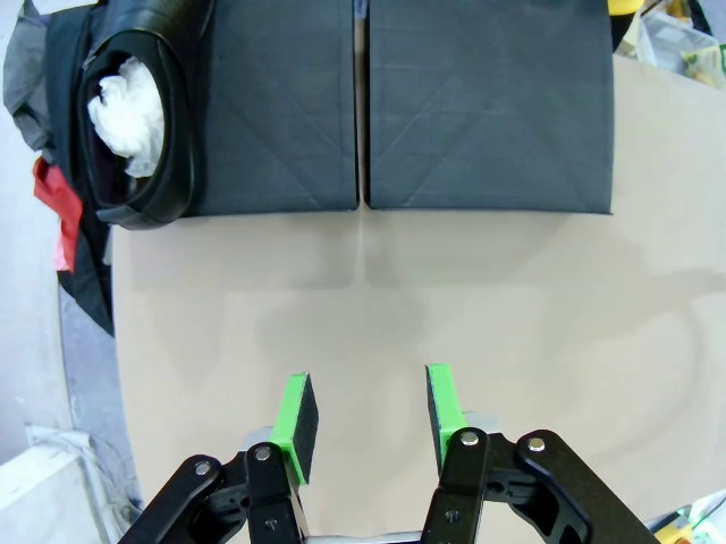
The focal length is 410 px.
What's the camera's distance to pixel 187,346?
From the viewpoint of this photo, pixel 187,346 is 376 mm away.

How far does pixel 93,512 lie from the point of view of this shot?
The z-distance from the camera to pixel 93,512 is 1202 mm.

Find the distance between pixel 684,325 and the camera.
From the lens, pixel 684,325 is about 389 mm away.

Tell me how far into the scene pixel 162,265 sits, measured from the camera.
Pixel 162,265 is at a depth of 373 mm.

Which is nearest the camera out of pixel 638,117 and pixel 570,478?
Out of pixel 638,117 and pixel 570,478, closest to the camera is pixel 570,478.

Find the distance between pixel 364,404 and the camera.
In this image, the depth of pixel 364,404 is roughly 382 mm.

